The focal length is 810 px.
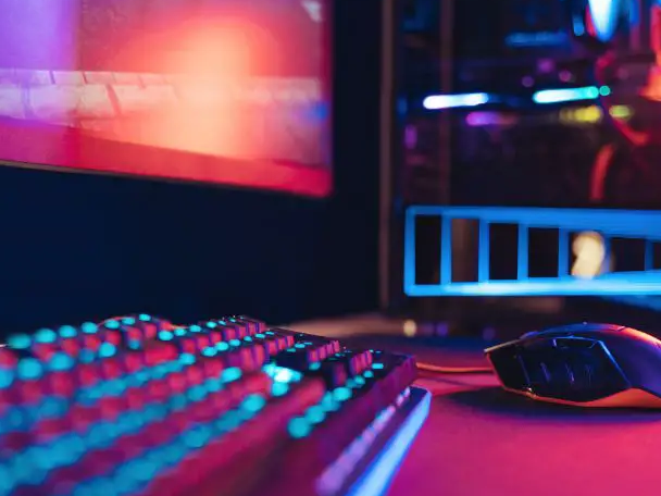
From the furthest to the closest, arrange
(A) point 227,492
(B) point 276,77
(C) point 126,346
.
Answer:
1. (B) point 276,77
2. (C) point 126,346
3. (A) point 227,492

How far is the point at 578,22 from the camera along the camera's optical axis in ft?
3.67

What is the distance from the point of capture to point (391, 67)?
125 cm

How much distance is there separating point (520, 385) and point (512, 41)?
66cm

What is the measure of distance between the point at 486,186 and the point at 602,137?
0.17 m

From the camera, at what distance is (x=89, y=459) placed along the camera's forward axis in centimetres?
30

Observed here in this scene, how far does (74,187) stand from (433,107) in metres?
0.71

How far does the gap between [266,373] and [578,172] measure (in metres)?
0.80

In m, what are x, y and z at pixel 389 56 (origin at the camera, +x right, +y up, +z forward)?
(0.09, 0.29, 1.26)

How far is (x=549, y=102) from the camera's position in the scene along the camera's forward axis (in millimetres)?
1156

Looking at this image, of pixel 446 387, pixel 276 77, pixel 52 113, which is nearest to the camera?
pixel 52 113

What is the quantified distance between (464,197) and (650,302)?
0.94ft

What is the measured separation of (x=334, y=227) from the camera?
116 centimetres

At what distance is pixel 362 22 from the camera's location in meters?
1.22

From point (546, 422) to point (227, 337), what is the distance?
0.23 m

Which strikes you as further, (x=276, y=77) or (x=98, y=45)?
(x=276, y=77)

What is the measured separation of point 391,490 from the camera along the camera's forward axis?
16.3 inches

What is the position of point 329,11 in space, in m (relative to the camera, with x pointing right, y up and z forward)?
(0.00, 0.33, 1.13)

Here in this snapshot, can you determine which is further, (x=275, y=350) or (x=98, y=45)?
(x=98, y=45)

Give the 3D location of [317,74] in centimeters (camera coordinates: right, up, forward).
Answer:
(-2, 24, 111)

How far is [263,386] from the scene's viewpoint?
0.43 meters

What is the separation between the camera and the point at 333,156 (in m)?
1.17

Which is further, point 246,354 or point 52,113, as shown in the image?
point 52,113
